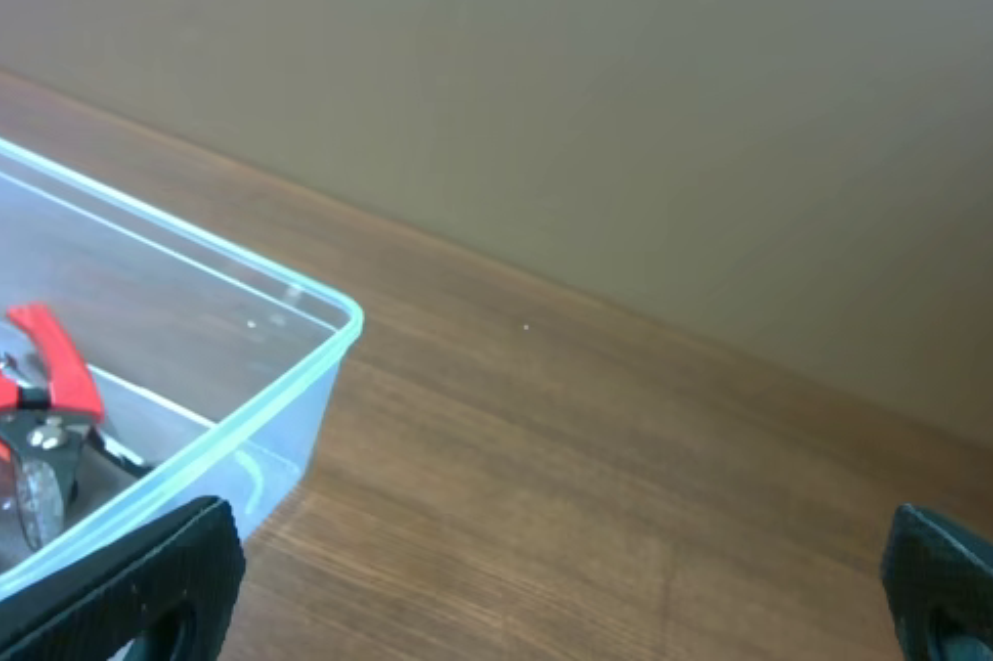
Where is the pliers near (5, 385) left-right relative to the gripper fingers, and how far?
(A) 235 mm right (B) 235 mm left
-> B
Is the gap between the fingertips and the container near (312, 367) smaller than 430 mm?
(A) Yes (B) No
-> A
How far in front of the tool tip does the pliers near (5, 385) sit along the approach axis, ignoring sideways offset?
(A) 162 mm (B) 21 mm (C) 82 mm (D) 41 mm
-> A
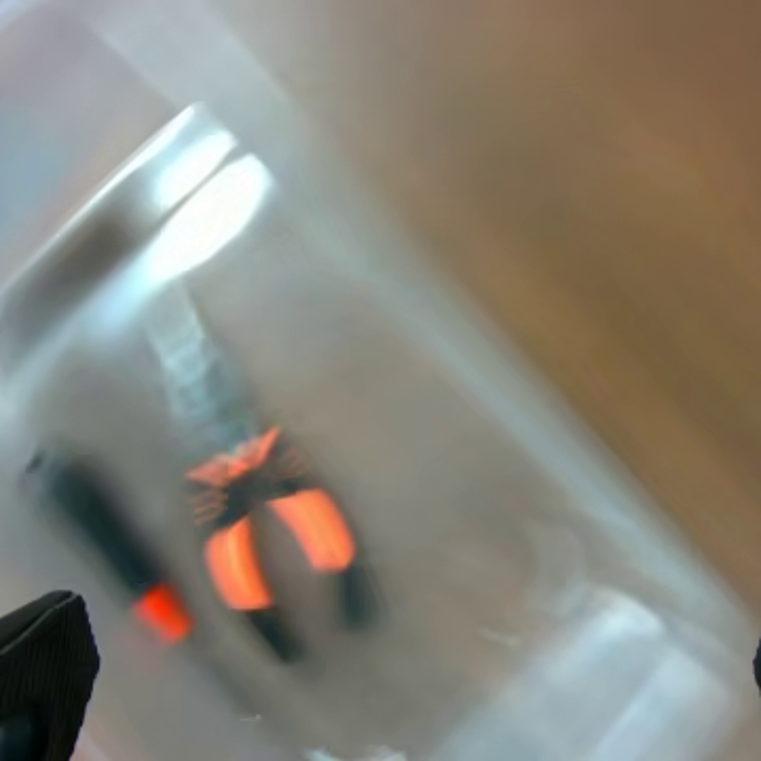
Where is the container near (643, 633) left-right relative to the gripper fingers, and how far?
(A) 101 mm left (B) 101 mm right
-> B
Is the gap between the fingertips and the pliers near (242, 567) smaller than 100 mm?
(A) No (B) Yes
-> A
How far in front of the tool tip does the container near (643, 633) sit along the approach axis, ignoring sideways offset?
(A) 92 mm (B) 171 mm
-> B
